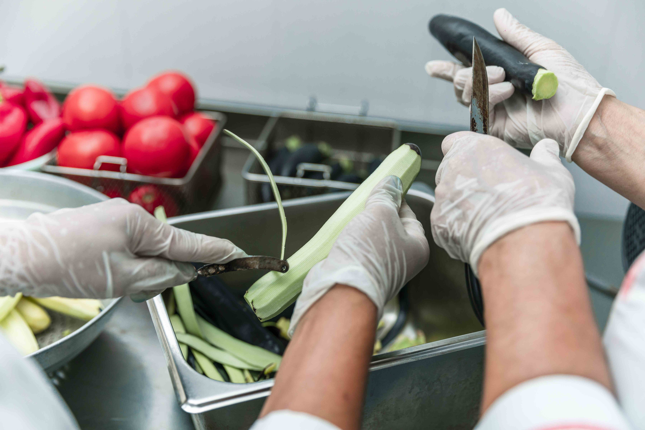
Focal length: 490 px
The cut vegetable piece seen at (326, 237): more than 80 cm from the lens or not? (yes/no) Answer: no
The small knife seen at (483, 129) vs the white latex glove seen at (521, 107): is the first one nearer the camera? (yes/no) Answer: yes
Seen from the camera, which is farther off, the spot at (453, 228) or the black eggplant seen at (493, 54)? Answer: The black eggplant seen at (493, 54) is the farther one.
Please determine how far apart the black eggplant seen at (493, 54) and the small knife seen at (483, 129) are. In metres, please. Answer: ~0.105 m
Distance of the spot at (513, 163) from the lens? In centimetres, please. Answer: The spot at (513, 163) sits about 31.9 cm away.
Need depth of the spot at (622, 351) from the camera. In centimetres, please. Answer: Maybe 24.0 cm.
